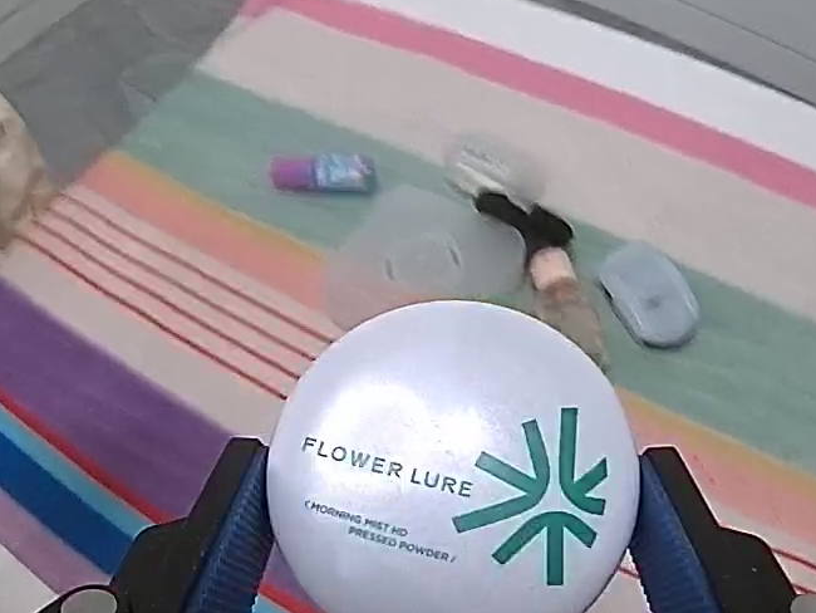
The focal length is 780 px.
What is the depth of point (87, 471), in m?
0.324
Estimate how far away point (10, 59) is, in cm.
123.5
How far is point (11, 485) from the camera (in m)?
0.318
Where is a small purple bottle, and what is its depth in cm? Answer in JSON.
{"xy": [304, 173], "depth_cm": 41.6}
